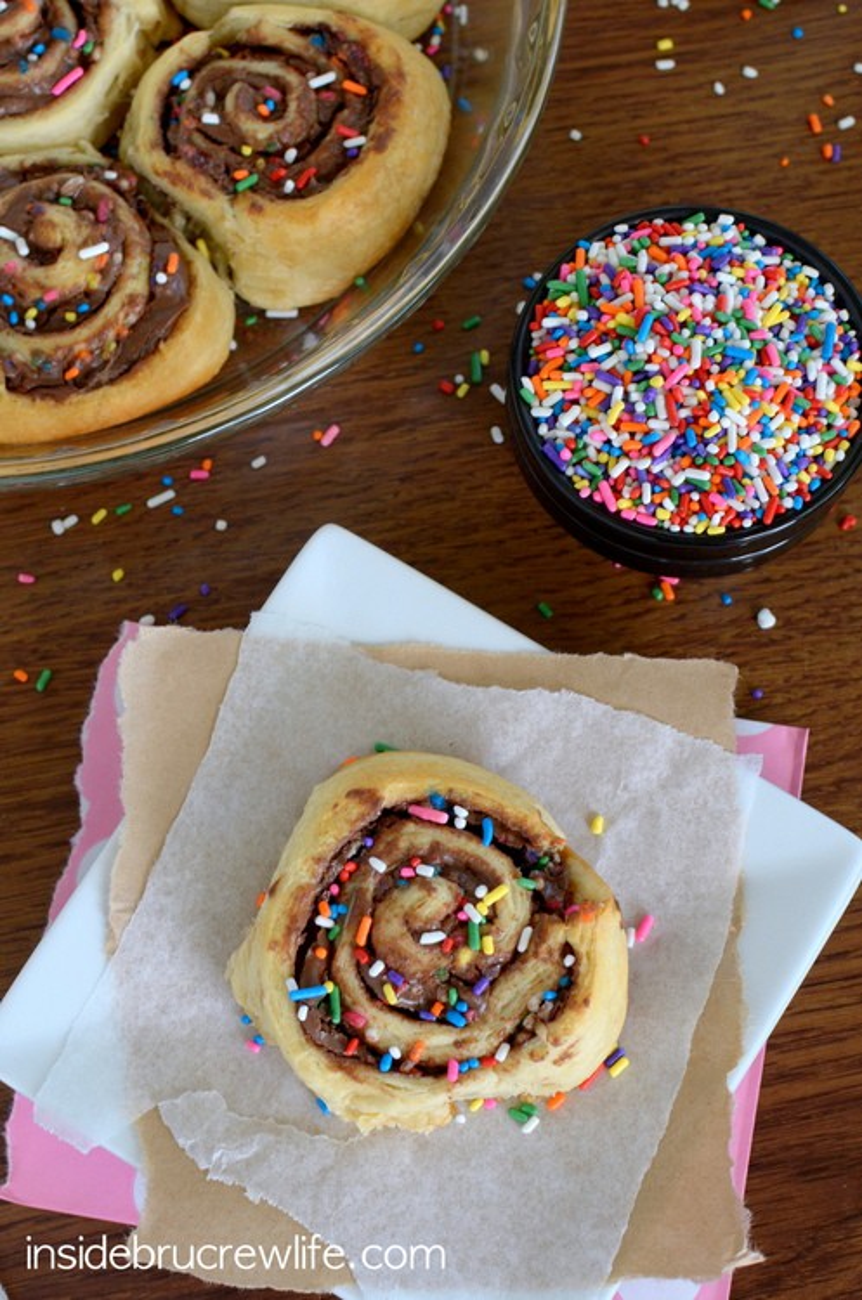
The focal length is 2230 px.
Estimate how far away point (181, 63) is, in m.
0.446
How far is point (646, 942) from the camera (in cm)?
42.9
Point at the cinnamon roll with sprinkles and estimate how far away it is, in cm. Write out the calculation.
Position in the image: (432, 947)
Edge pixels: (269, 888), (623, 1016)
Apparent size = √((623 - 269)² + (1016 - 888)²) = 376 px
Actual size ≈ 7.0 cm
Distance from the camera = focal length · actual size / apparent size = 2230 · 7.0 / 376 = 41.5 cm
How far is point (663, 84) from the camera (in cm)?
48.0
